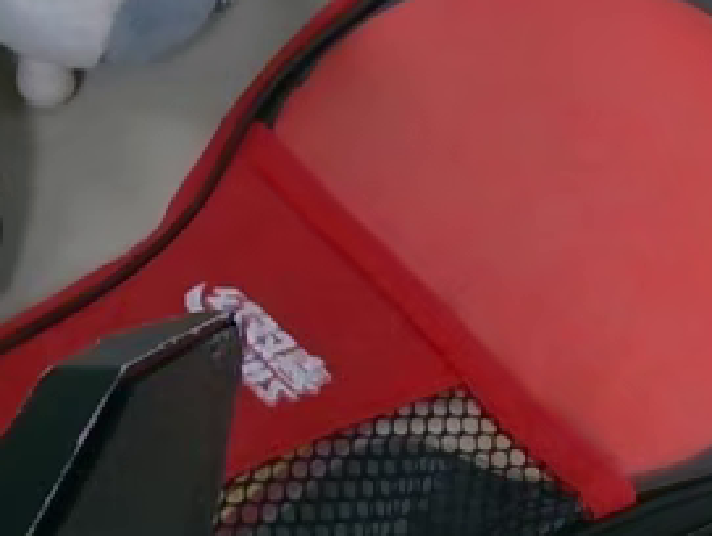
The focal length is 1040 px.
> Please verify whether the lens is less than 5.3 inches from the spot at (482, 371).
No.
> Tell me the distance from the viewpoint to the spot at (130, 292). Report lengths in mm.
The depth is 232 millimetres.
